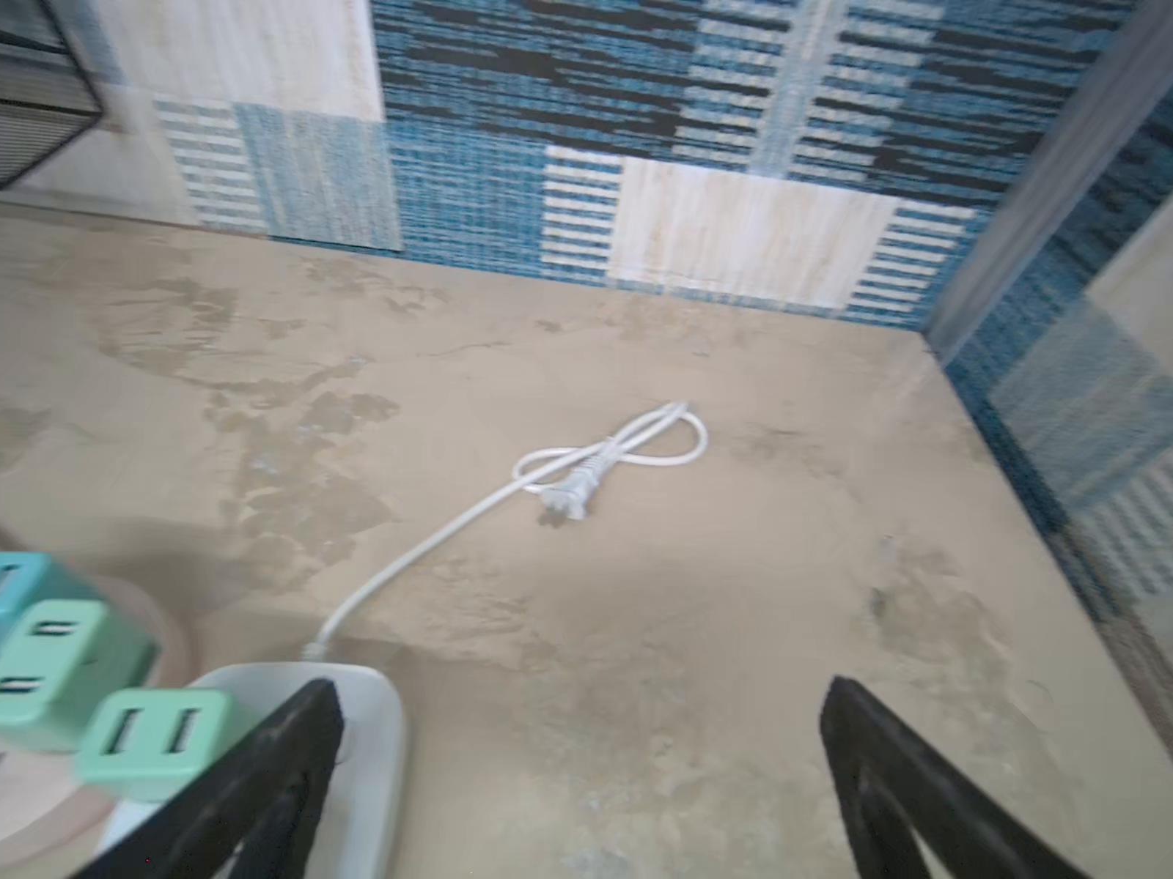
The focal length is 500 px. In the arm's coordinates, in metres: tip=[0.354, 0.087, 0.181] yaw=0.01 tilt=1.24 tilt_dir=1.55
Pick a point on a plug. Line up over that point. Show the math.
Plug: pixel (75, 651)
Spot straight below the gripper: (541, 844)
Offset right in the image: about -0.169 m
Offset up in the image: about 0.041 m
Image right, in the arm's axes = (cos(yaw), sin(yaw)) = (cos(0.01), sin(0.01)) = (1.000, 0.010)
Image up, in the arm's axes = (-sin(yaw), cos(yaw)) = (-0.010, 1.000)
Move = offset right * image right + offset up * image up = -0.169 * (1.000, 0.010) + 0.041 * (-0.010, 1.000) = (-0.169, 0.039) m
Target = tip + move = (0.354, 0.087) + (-0.169, 0.039) = (0.185, 0.126) m
Length of the move = sqrt((-0.169)^2 + 0.039^2) = 0.173 m
Lined up already (within 0.02 m)? 0.173 >= 0.02, so no
